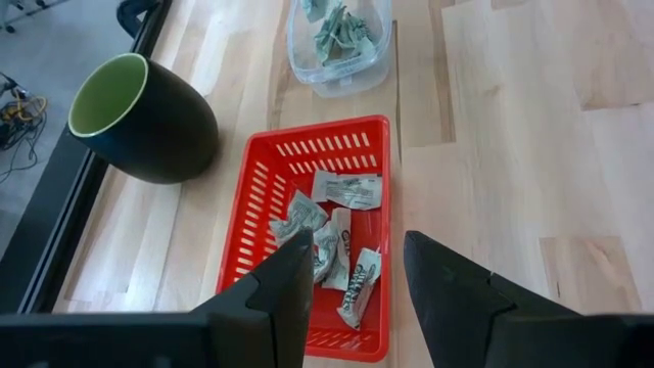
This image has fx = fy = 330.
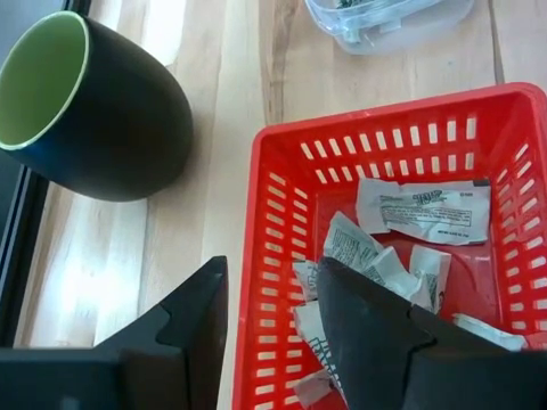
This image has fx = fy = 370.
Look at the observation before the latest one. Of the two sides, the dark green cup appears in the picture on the left.
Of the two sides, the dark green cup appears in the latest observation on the left.
